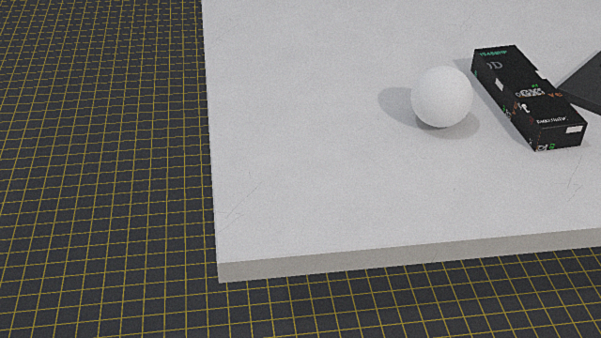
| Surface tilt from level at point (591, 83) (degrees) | 0° |
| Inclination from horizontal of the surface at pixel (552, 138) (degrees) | 90° |
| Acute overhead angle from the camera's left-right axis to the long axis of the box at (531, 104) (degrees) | 77° |
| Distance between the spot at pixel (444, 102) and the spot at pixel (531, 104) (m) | 0.103 meters |
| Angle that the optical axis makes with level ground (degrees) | 39° |
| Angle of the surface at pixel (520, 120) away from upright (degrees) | 0° |
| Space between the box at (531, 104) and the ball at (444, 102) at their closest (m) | 0.047 meters |
